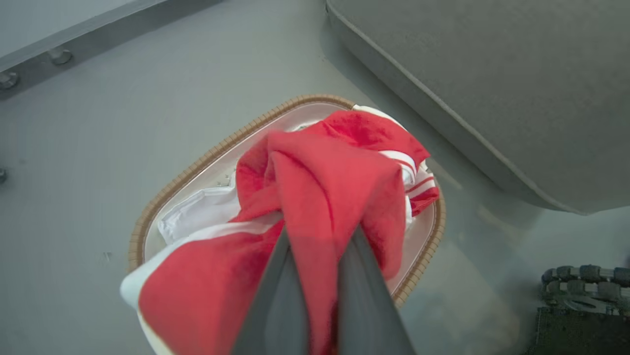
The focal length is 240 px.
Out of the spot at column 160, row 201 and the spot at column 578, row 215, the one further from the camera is the spot at column 578, row 215.
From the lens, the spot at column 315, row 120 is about 0.317 meters away.
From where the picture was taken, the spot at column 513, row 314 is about 0.369 meters away.
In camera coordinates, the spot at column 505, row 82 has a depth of 0.275 meters.
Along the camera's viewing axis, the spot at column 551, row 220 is 0.439 meters out.
